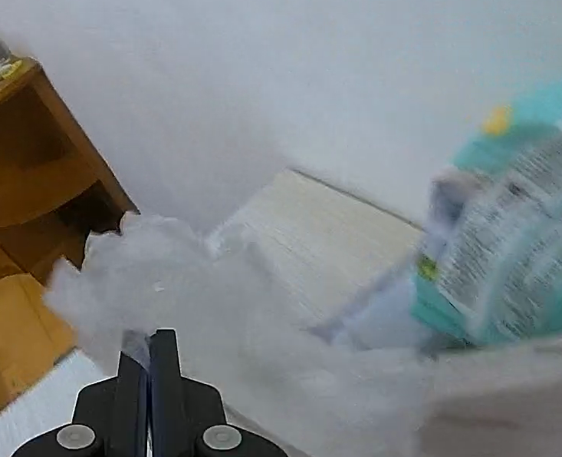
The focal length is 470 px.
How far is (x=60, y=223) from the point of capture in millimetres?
1603

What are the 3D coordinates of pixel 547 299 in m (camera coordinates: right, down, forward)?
(0.158, 0.040, 0.240)

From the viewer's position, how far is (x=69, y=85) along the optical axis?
0.92 meters

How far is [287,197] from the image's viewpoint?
46.8 centimetres

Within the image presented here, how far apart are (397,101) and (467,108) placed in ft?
0.18

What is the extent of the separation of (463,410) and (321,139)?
0.27 metres

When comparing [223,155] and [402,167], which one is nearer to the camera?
[402,167]

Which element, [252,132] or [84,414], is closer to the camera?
[84,414]

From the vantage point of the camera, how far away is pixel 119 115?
820 mm

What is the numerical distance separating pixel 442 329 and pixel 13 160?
149.3 centimetres

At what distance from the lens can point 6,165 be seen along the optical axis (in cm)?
136.1

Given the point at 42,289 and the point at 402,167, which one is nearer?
the point at 402,167

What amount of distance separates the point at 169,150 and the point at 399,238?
18.57 inches

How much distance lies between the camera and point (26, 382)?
1.39m

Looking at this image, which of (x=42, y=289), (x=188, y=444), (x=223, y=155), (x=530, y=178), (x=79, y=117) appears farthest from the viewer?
(x=42, y=289)

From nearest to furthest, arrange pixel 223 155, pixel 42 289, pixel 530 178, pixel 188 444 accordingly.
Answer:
1. pixel 188 444
2. pixel 530 178
3. pixel 223 155
4. pixel 42 289

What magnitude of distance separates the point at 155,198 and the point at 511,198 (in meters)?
0.97

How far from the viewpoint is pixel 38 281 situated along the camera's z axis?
1.56 metres

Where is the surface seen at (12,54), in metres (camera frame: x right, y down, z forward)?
(-0.767, -0.525, 1.159)

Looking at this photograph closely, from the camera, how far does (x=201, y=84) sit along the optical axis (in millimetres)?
499

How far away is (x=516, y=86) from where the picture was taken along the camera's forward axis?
0.755 ft

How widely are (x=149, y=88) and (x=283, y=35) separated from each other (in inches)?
13.30

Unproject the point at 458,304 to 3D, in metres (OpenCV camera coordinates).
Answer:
(0.100, 0.041, 0.247)
